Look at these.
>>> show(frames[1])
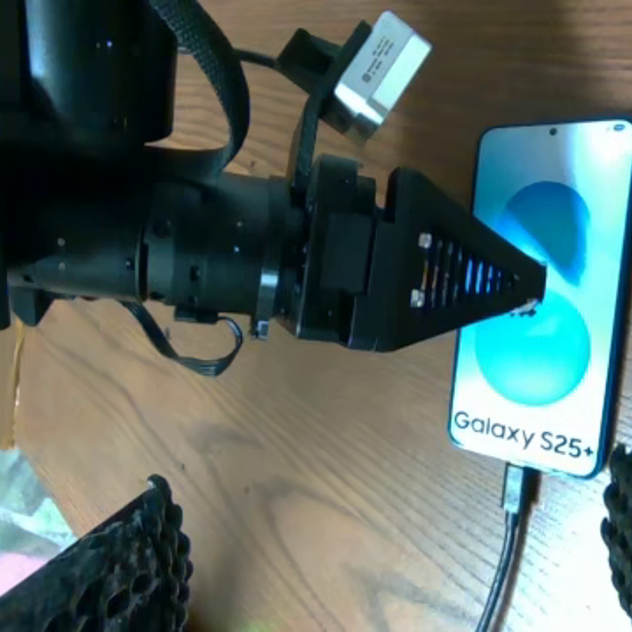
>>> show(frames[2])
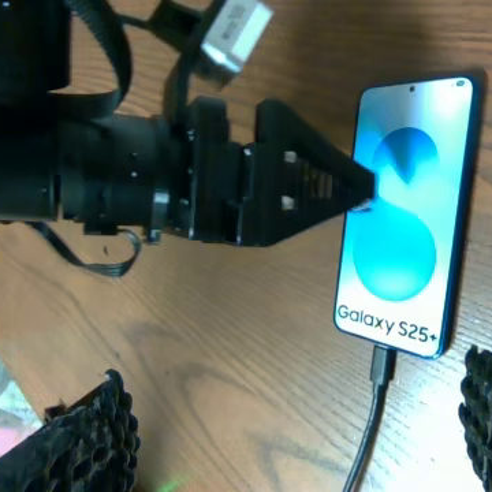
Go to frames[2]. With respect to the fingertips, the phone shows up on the right side of the frame.
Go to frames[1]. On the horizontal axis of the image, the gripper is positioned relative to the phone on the left.
